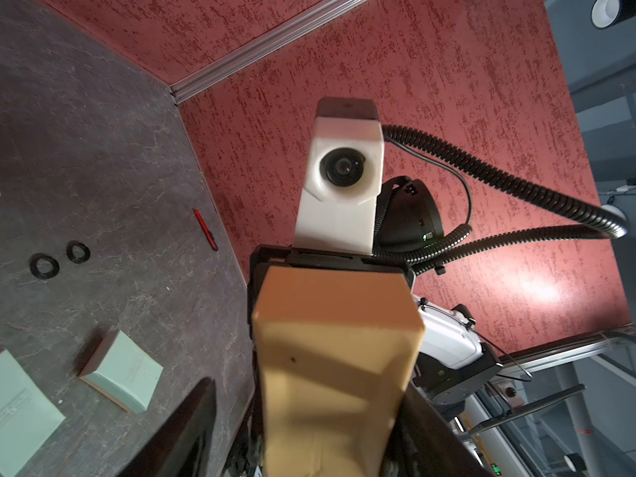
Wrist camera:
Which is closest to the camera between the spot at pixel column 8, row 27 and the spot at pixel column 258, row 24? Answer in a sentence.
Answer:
From the camera's viewpoint, the closer of the spot at pixel column 8, row 27 and the spot at pixel column 258, row 24 is the spot at pixel column 8, row 27.
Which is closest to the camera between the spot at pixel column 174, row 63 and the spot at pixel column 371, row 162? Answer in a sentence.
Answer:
From the camera's viewpoint, the closer of the spot at pixel column 174, row 63 and the spot at pixel column 371, row 162 is the spot at pixel column 371, row 162.
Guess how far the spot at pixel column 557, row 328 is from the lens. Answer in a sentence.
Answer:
The z-distance from the camera to the spot at pixel column 557, row 328 is 78.4 centimetres.
